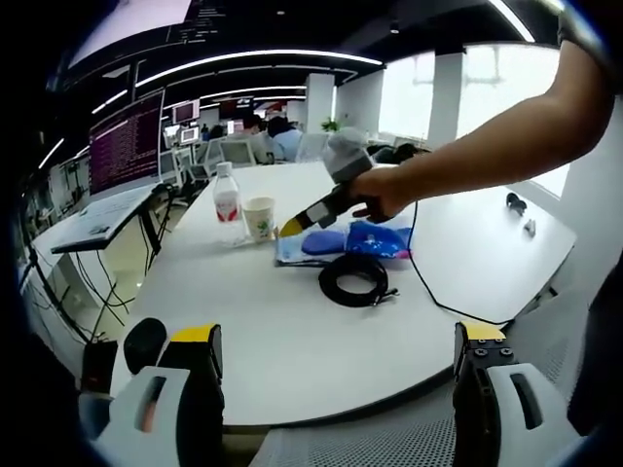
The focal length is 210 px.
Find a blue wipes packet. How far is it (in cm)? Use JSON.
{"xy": [343, 241], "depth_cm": 43.1}
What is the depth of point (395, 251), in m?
0.382
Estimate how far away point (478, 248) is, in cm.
45.5
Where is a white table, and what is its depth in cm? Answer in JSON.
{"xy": [292, 341], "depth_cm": 24.4}
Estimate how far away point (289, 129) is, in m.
2.019
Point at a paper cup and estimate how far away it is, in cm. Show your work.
Location: (259, 217)
Endpoints: (245, 219), (272, 219)
Apparent size = 272 - 245 = 27 px
Real size ≈ 5.5 cm
Depth = focal length · real size / apparent size = 210 · 5.5 / 27 = 42.8 cm
